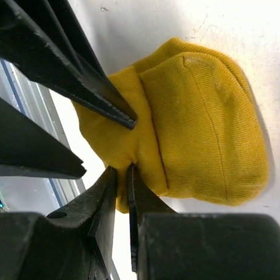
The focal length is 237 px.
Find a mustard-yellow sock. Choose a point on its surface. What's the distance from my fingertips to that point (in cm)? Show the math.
Where the fingertips would meet: pixel (123, 170), depth ~ 14.9 cm
Mustard-yellow sock: pixel (199, 124), depth ~ 11.9 cm
Forward = object depth - fingertip depth = 11.9 - 14.9 = -3.0 cm
Right of the fingertips ~ 3.9 cm
Down from the fingertips ~ -2.7 cm
Straight-line distance = sqrt(forward**2 + right**2 + down**2) = sqrt((-3.0)**2 + 3.9**2 + (-2.7)**2) = 5.6 cm
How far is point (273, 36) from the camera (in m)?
0.09
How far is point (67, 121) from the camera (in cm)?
22.6
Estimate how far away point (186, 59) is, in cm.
10.9
